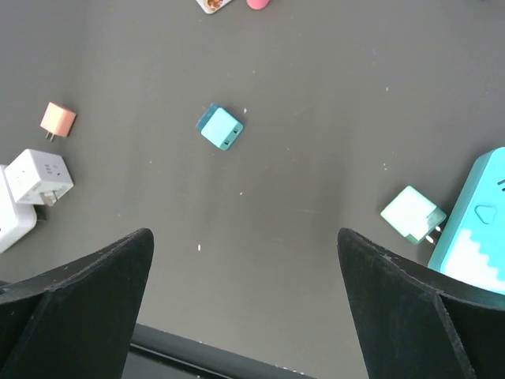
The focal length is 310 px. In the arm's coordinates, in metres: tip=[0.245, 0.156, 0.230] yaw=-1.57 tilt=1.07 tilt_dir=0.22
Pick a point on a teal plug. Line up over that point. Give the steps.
Teal plug: pixel (218, 125)
Spot straight below the gripper: (316, 238)
Error right in the image ≈ -0.111 m
Error up in the image ≈ 0.135 m
Image right, in the arm's axes = (cos(yaw), sin(yaw)) = (cos(-1.57), sin(-1.57)) = (0.001, -1.000)
Image up, in the arm's axes = (-sin(yaw), cos(yaw)) = (1.000, 0.001)
Move = error right · image right + error up · image up = -0.111 · (0.001, -1.000) + 0.135 · (1.000, 0.001) = (0.135, 0.111) m
New position = tip + move = (0.245, 0.156) + (0.135, 0.111) = (0.380, 0.267) m
Distance to move = √(0.135² + 0.111²) = 0.175 m
Already lined up (within 0.02 m)? 0.175 ≥ 0.02, so no
